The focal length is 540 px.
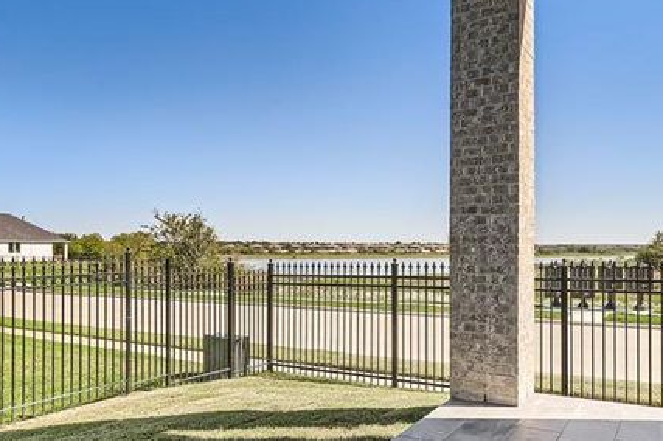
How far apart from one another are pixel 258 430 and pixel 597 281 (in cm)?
428

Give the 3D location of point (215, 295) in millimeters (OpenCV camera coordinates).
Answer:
(-1769, 1148, 7889)

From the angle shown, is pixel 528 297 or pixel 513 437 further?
pixel 528 297

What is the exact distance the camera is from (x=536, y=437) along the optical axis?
429 cm

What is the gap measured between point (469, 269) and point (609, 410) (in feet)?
5.74

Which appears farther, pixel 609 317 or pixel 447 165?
pixel 609 317

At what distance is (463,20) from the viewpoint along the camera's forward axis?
18.3 ft

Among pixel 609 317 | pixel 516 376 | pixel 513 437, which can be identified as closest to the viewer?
pixel 513 437

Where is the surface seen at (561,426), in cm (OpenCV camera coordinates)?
(187, 172, 458)

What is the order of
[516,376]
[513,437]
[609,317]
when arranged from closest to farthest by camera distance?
1. [513,437]
2. [516,376]
3. [609,317]

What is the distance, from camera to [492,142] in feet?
17.7

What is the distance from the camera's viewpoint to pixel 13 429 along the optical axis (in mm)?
4914

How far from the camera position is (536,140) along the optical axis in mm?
5791

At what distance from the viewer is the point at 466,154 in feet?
18.2

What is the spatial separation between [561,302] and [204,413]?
415 cm

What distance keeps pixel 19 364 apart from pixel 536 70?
32.1 feet

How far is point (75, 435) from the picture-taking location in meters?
4.42

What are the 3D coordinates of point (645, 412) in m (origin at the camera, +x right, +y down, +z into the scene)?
(2.78, 1.75, 5.05)

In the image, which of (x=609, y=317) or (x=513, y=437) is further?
(x=609, y=317)

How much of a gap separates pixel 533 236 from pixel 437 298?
189 centimetres

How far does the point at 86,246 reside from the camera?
37.3m

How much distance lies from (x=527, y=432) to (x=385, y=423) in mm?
1126

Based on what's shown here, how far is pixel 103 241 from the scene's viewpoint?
1445 inches
